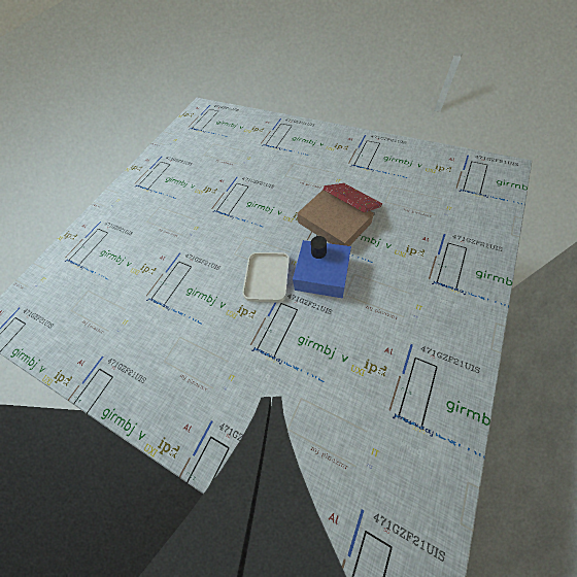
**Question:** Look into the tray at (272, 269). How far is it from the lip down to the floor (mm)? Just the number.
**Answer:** 8

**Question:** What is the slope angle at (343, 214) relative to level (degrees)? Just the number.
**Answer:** 0

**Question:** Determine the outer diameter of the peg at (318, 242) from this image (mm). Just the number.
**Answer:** 26

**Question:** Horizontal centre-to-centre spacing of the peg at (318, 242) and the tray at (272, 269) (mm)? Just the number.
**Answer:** 99

